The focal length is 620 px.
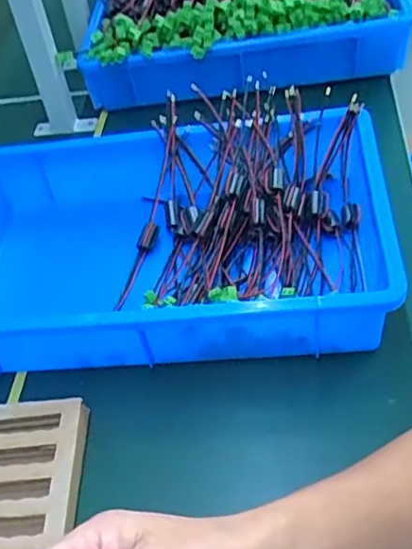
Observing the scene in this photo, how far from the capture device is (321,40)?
0.775 metres

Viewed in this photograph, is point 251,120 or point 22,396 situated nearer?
point 22,396

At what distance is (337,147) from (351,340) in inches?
9.52

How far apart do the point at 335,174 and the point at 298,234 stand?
11.1 cm

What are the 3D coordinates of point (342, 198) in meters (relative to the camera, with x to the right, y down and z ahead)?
(0.138, -0.072, 0.656)

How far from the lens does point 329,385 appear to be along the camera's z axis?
51.7cm

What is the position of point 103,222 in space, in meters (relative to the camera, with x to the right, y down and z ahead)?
(-0.121, -0.057, 0.751)

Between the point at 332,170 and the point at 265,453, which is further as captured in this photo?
the point at 332,170

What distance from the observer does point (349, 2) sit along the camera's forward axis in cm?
77.3

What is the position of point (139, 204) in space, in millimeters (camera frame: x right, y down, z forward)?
(-77, -76, 736)

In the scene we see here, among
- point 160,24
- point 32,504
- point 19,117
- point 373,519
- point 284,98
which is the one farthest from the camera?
point 19,117

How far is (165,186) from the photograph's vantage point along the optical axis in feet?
2.274

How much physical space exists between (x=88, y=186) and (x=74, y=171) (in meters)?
0.022

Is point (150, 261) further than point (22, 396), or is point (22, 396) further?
point (150, 261)

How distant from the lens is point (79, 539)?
30.3 centimetres

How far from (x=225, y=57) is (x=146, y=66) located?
0.309ft

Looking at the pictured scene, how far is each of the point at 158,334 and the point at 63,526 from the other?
172 millimetres

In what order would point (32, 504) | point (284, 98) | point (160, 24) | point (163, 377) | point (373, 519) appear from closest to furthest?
point (373, 519), point (32, 504), point (163, 377), point (284, 98), point (160, 24)

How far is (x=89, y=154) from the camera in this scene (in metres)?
0.705

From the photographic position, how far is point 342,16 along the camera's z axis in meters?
0.767

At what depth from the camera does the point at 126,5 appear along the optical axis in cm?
86.5

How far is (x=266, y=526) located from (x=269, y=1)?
0.616 m

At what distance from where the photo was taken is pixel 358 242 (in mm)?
632
